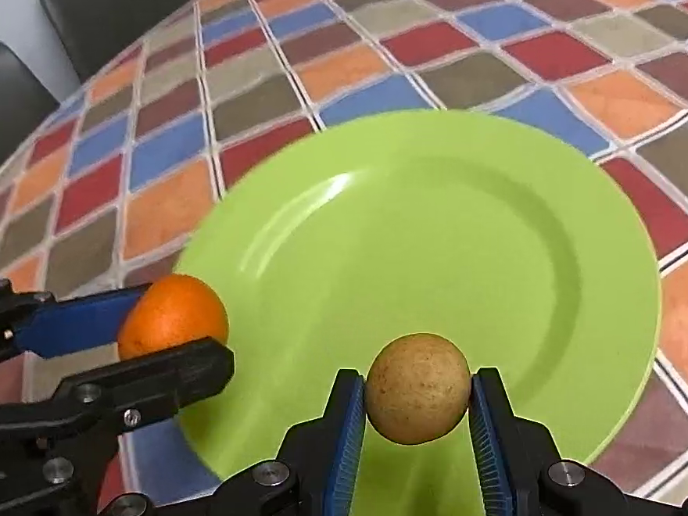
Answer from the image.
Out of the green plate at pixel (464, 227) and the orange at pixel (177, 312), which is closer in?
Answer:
The orange, I think.
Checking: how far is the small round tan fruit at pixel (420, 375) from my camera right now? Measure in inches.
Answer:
It's about 4.5 in away.
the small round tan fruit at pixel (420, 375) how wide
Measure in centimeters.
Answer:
2.6 cm, roughly.
